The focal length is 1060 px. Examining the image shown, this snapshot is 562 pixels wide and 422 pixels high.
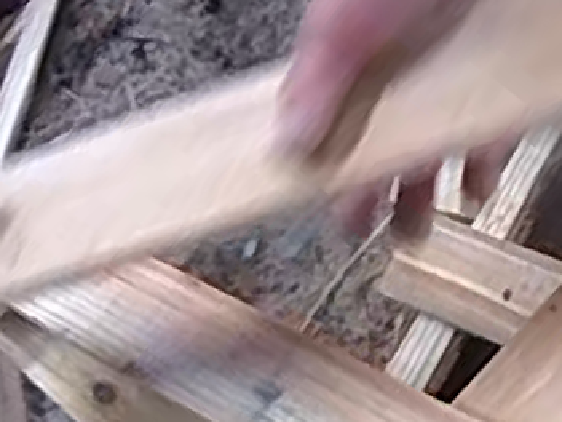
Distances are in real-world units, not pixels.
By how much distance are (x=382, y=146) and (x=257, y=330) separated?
13.7 cm

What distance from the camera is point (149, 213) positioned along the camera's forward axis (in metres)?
0.403

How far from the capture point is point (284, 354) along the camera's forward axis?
1.525ft

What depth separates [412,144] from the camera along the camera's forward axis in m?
0.367

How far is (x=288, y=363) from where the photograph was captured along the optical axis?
1.515 ft

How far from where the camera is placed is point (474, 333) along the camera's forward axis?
0.546 m

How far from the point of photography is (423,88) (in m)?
0.370

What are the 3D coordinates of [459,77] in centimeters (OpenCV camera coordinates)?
(6.3, -4.7, 36.6)

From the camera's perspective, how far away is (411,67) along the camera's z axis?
374mm

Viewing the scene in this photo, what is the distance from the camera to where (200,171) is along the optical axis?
399 mm

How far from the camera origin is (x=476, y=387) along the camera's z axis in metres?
0.443

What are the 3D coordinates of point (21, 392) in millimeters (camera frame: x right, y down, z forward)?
(-138, 98, 605)

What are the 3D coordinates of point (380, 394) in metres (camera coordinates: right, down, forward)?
(0.042, 0.076, 0.441)

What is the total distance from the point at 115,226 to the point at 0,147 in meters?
0.158

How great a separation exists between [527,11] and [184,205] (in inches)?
5.63

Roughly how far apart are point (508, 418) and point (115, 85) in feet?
1.135
